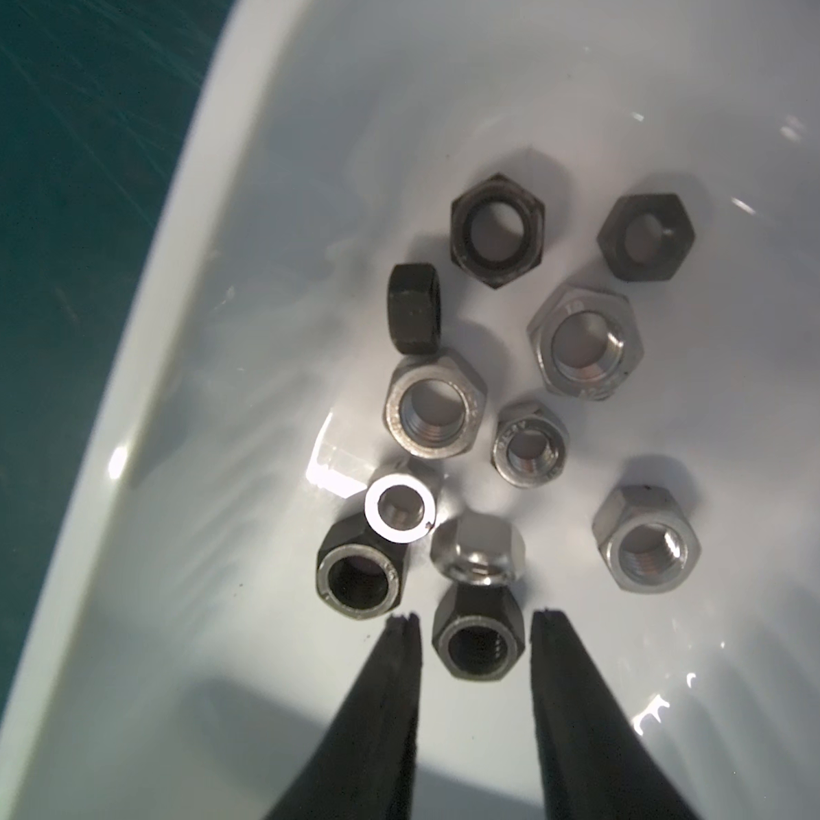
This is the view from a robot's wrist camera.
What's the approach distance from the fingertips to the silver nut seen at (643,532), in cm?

4

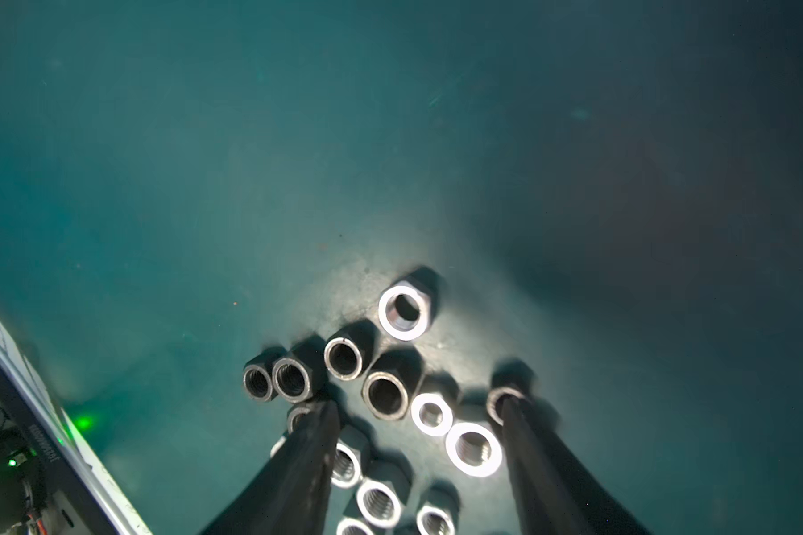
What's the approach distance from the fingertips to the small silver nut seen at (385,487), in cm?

2

